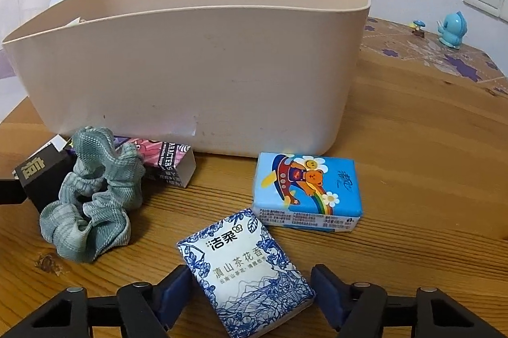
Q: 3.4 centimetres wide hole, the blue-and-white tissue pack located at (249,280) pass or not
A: No.
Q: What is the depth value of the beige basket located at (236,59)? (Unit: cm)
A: About 14.8 centimetres.
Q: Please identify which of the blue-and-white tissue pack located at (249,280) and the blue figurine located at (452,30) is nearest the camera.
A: The blue-and-white tissue pack.
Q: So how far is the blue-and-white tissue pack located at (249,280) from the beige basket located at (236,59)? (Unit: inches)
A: About 4.5 inches.
